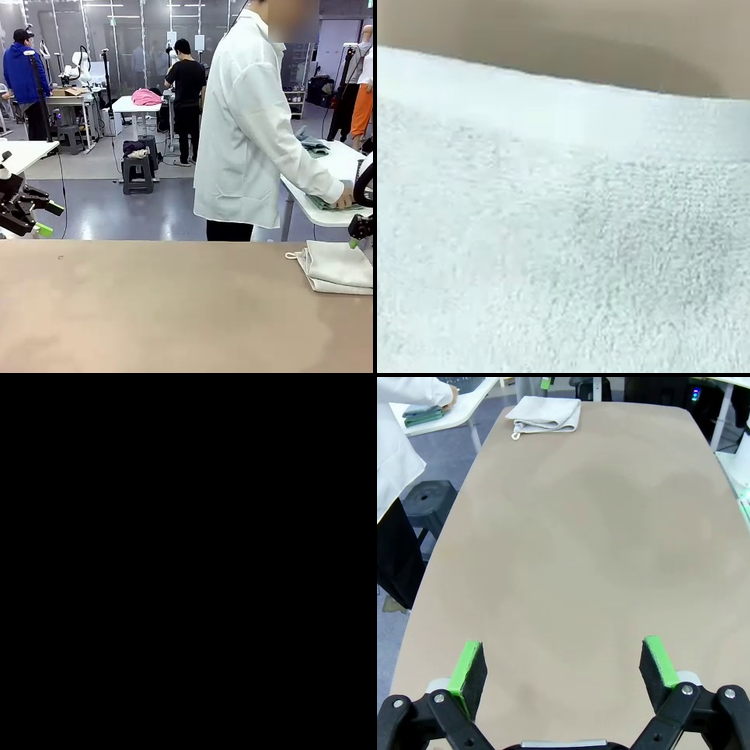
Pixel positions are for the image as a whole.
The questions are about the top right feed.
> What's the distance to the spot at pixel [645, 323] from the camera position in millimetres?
197 mm
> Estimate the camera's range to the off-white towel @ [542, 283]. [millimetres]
203 mm
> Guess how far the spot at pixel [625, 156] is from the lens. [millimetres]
185 mm
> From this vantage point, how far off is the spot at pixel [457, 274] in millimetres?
210 mm
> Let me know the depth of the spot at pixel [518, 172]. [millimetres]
196 mm
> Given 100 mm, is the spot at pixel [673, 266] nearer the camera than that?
no
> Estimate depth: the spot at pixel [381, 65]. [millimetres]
204 mm
